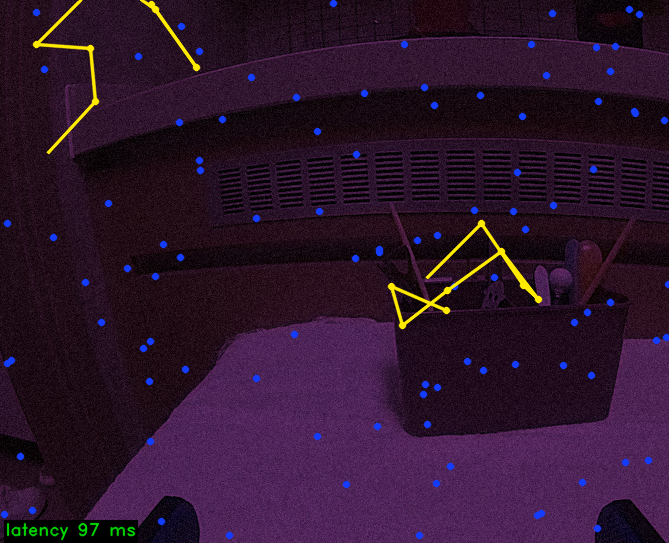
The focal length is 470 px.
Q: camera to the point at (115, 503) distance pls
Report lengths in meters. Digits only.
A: 0.303
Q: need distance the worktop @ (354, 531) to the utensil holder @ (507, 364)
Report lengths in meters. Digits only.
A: 0.163
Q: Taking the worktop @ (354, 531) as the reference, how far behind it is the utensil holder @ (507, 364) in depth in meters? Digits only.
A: 0.065
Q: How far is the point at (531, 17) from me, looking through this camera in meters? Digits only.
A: 0.875
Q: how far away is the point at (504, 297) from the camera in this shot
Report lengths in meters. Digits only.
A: 0.372
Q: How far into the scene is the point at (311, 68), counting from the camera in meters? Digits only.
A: 0.464
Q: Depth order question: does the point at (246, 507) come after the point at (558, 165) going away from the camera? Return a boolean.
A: False
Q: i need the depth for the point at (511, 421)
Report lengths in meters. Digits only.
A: 0.338
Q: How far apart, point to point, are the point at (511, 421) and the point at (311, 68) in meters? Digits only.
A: 0.391
